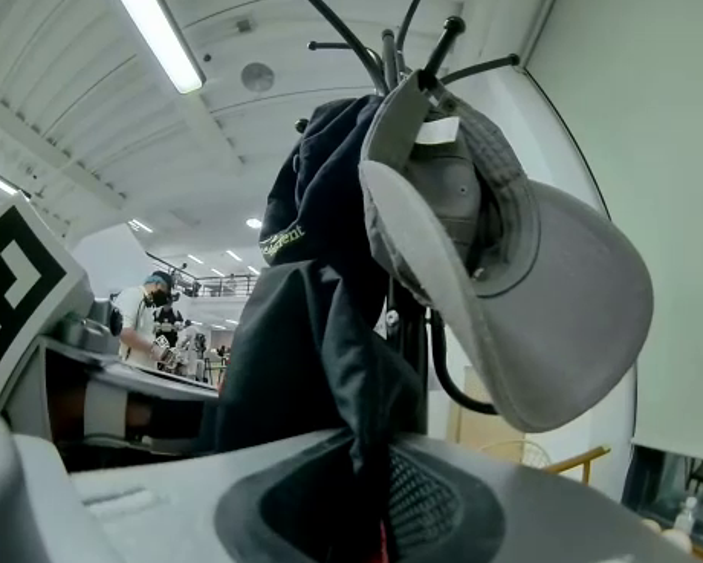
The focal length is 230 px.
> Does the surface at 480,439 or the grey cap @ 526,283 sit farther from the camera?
surface at 480,439
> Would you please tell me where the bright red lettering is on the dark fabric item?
The lettering is yellow-green, not red.
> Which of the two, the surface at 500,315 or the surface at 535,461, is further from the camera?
surface at 535,461
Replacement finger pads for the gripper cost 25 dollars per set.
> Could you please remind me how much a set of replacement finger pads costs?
25 dollars
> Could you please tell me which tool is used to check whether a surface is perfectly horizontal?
A spirit level
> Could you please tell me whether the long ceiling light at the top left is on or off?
It is on.
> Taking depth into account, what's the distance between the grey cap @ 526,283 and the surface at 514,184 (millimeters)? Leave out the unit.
89
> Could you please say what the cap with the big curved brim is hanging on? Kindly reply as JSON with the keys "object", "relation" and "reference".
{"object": "cap", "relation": "hanging on", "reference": "coat rack"}
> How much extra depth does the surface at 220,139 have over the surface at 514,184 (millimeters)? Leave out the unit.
1652
